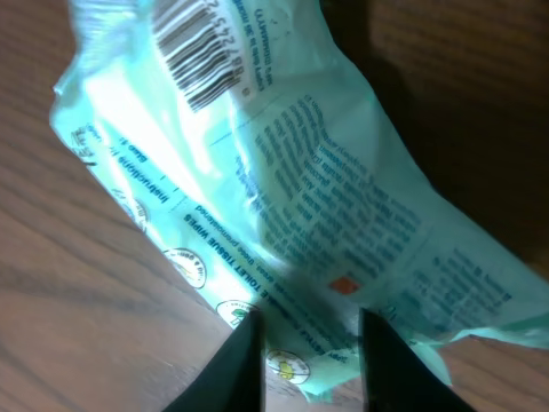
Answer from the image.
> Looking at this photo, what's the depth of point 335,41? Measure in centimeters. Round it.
10 centimeters
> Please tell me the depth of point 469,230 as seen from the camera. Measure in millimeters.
85 millimeters
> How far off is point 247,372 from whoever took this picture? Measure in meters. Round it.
0.08 meters
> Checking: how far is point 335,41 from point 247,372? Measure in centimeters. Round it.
8 centimeters
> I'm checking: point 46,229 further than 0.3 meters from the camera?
Nope
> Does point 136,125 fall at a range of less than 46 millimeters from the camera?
Nope
